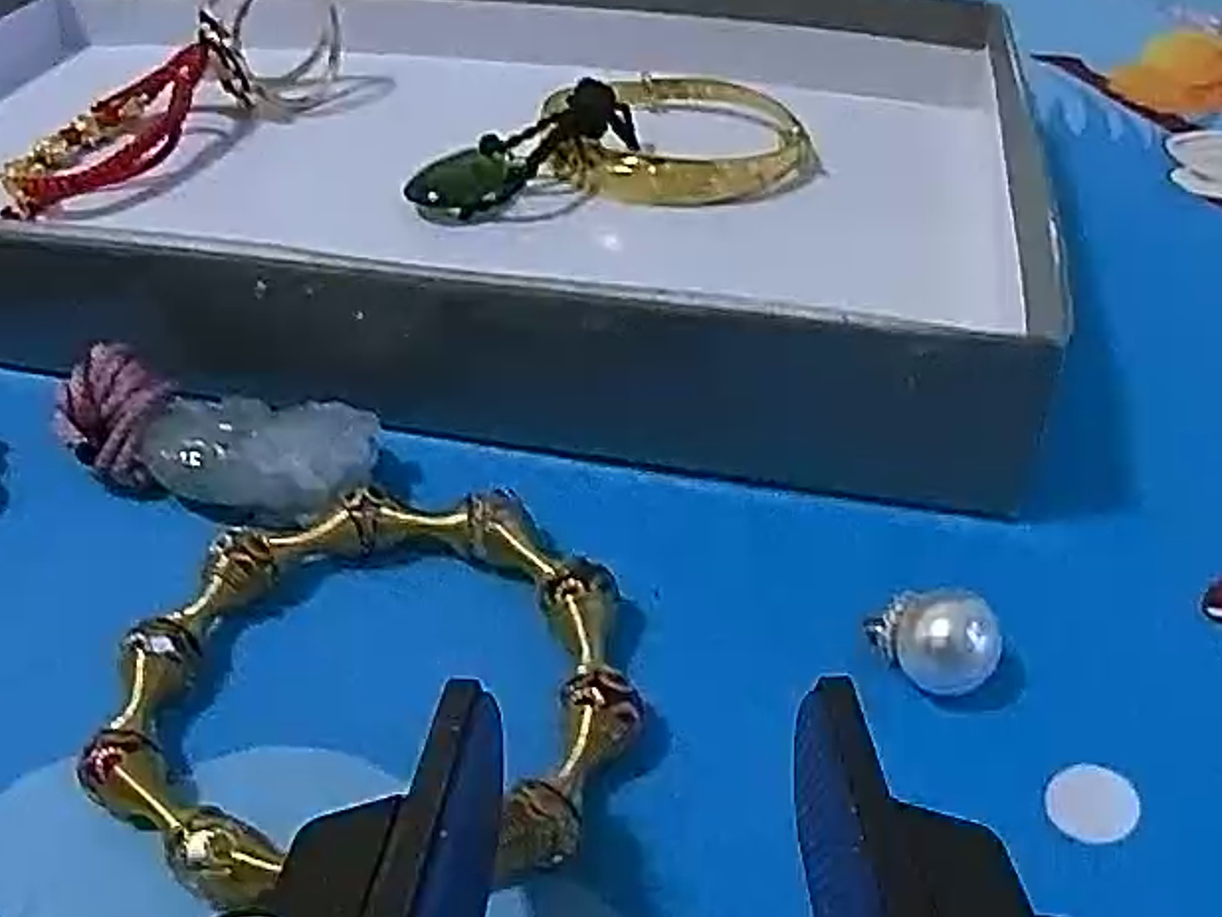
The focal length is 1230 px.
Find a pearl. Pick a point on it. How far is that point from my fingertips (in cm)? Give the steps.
Where the fingertips would meet: pixel (658, 760), depth ~ 12.9 cm
Pearl: pixel (939, 638), depth ~ 15.1 cm
Ahead = object depth - fingertip depth = 15.1 - 12.9 = 2.2 cm
Right of the fingertips ~ 3.6 cm
Down from the fingertips ~ -0.9 cm
Distance = sqrt(ahead**2 + right**2 + down**2) = sqrt(2.2**2 + 3.6**2 + (-0.9)**2) = 4.3 cm
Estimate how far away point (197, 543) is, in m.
0.174
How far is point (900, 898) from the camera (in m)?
0.085
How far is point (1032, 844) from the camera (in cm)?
13.6
